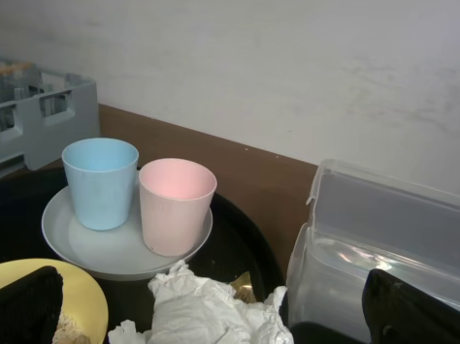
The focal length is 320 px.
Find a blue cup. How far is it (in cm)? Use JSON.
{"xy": [100, 159], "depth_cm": 35.5}
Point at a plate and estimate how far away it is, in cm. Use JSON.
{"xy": [84, 305], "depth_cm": 23.6}
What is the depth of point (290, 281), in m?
0.311
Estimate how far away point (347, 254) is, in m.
0.383
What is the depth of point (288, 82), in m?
0.570
